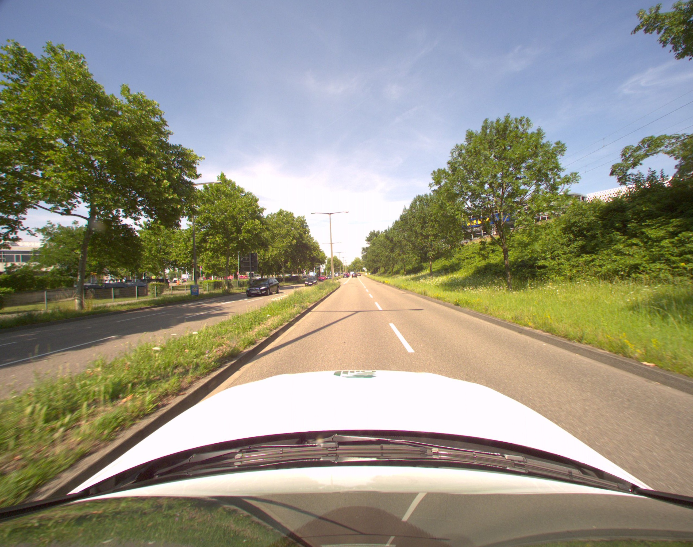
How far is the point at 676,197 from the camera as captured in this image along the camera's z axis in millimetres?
12464

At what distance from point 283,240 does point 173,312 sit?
36936 millimetres

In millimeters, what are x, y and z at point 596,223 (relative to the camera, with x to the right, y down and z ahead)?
(13868, -2695, 14650)

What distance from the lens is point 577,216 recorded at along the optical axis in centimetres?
1544

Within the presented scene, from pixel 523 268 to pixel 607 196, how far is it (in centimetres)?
704

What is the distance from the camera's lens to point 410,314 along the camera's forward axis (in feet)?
31.3

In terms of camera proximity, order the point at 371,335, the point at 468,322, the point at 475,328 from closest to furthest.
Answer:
the point at 371,335, the point at 475,328, the point at 468,322

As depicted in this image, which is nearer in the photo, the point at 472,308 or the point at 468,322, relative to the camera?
the point at 468,322

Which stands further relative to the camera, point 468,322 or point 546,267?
point 546,267

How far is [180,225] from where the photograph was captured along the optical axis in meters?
18.3

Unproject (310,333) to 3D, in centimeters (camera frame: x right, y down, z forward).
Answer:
(-108, 161, 682)

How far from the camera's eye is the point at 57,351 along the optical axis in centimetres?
602

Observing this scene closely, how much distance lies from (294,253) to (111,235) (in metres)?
34.8

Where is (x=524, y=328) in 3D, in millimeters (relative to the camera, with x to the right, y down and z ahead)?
(4267, 1363, 6370)

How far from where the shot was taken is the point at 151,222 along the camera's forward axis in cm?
1724

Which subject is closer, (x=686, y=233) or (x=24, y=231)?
(x=686, y=233)

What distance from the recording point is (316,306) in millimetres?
12545

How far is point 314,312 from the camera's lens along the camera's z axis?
35.3 ft

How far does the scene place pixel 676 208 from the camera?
12.5 meters

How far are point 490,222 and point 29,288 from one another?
51.3 m

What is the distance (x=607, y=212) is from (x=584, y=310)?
13.7m

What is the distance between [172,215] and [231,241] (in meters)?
12.5

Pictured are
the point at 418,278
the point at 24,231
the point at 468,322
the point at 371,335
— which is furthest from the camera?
the point at 418,278
